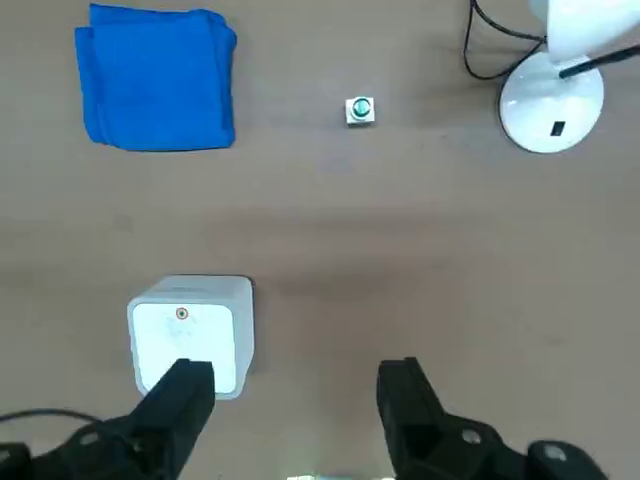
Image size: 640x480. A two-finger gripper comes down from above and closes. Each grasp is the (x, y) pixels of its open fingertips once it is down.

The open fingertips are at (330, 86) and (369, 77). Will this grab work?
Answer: No

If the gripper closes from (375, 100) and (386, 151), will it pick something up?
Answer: No

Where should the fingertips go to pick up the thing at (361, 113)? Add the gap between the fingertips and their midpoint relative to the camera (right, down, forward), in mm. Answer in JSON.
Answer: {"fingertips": [[359, 91], [360, 130]], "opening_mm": 49, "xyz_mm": [49, -176, 512]}

